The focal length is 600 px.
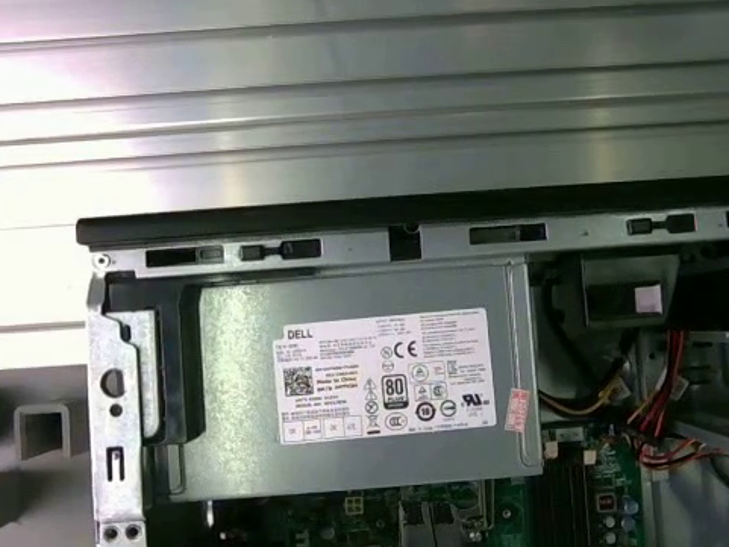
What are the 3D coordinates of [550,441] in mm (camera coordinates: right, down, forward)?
(110, 99, 345)

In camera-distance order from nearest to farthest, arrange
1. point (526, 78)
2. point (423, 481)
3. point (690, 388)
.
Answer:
point (423, 481), point (690, 388), point (526, 78)

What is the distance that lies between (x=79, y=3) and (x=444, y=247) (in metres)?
0.328

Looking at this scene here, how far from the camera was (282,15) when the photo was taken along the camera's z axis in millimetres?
394

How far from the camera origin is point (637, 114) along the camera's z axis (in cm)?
38.2

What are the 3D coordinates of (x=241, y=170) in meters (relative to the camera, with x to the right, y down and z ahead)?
(-0.077, -0.065, 0.386)

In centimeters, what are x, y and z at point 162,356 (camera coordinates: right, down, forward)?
(-6.8, 2.9, 20.6)

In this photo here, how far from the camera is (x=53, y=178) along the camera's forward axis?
388mm

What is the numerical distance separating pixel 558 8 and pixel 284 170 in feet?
0.680

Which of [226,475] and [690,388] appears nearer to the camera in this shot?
[226,475]

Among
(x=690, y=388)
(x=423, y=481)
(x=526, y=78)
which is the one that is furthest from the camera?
(x=526, y=78)

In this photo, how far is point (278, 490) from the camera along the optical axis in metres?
0.211

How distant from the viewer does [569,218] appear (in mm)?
206

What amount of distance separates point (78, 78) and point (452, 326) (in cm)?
31.4

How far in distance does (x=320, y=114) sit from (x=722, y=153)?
261mm

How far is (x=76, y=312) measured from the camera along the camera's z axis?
380mm

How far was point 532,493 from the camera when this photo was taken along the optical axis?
342 millimetres

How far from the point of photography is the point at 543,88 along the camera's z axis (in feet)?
1.264

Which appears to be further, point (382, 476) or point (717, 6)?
point (717, 6)

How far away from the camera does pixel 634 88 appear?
384mm

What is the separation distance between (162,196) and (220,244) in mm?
196
